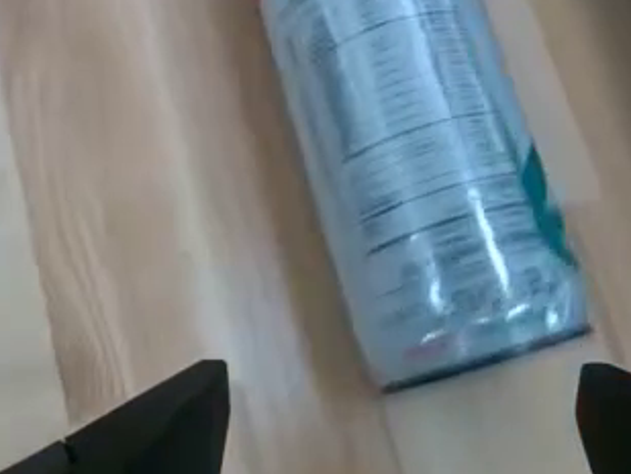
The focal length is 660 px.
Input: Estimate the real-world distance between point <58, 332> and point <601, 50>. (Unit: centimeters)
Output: 20.2
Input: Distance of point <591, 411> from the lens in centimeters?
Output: 9.9
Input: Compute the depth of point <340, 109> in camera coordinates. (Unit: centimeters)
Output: 14.4
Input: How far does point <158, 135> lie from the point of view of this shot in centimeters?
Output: 19.1
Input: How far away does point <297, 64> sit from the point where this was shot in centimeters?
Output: 14.9
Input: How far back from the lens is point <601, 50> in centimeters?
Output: 23.6
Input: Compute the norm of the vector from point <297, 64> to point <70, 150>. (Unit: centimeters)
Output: 7.3
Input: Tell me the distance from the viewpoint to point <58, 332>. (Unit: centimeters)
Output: 16.9
